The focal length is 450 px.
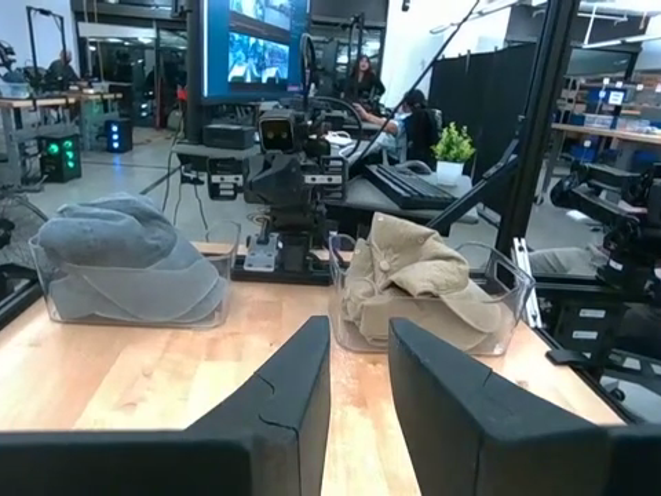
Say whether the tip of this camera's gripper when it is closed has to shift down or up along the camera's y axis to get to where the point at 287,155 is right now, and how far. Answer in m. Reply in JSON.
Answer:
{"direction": "up", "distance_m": 0.136}

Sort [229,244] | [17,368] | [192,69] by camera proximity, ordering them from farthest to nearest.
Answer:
[192,69] → [229,244] → [17,368]

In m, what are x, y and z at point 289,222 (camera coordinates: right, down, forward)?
(-0.066, -0.041, 0.722)

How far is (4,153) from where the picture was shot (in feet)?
13.141

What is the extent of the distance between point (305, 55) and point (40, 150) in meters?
3.972

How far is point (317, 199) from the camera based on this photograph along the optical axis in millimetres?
581

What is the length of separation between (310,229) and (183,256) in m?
0.212

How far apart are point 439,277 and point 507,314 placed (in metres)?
0.117

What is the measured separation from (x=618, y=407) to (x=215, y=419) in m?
0.596

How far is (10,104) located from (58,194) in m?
0.850

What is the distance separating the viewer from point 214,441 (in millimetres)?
34

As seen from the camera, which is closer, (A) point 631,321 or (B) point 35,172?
(A) point 631,321

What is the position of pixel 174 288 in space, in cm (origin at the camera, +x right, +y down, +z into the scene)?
(-20.5, 5.3, 57.4)

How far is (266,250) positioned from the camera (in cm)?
81.9

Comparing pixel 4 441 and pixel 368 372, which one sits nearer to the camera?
pixel 4 441

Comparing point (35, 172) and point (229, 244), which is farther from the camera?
point (35, 172)

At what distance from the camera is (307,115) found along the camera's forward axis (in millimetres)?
598

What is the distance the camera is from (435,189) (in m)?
1.133

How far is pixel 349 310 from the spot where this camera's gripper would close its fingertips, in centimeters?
47.7

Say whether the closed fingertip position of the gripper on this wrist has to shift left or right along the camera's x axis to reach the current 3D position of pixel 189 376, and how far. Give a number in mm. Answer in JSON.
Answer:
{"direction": "left", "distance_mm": 163}

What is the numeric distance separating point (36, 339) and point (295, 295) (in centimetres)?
35.8

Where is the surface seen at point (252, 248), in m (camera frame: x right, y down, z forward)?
(-0.145, 0.001, 0.823)

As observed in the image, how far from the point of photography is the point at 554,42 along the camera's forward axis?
680 mm

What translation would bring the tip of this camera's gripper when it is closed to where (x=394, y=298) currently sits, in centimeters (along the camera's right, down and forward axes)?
(7.3, 4.2, 44.2)

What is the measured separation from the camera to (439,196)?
3.463ft

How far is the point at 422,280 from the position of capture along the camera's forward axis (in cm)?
55.3

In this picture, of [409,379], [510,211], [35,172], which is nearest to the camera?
[409,379]
